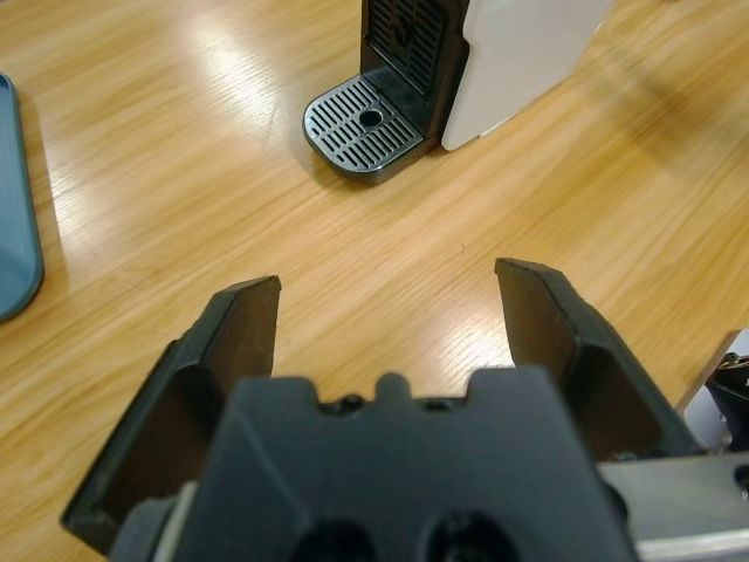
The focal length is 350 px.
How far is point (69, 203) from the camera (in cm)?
26.1
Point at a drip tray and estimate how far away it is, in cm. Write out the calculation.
Location: (355, 129)
Endpoints: (322, 96), (397, 172)
Apparent span = sqrt((397 - 322)^2 + (172 - 96)^2) = 107 px
Actual span ≈ 8.6 cm
Distance = focal length * actual span / apparent span = 350 * 8.6 / 107 = 28.1 cm
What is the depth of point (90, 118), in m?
0.285
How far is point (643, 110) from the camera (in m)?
0.353
